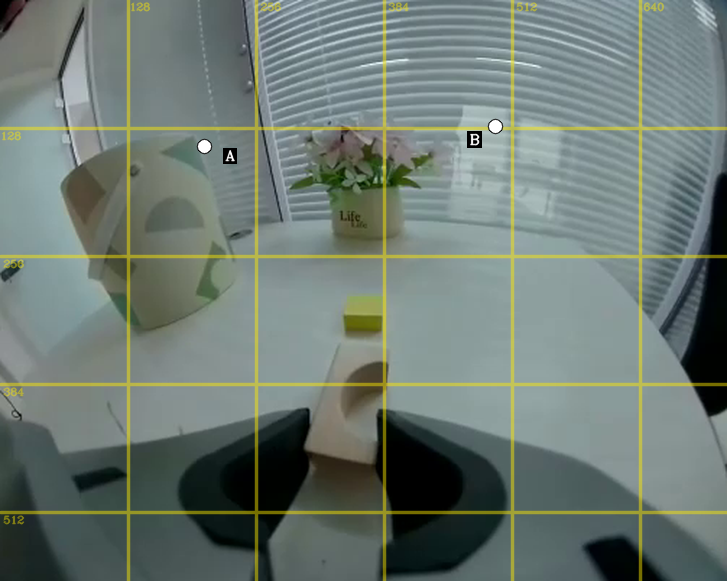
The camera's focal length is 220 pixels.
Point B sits 12.2 inches from the camera.
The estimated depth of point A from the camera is 18.8 inches.
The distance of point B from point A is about 28.0 inches.
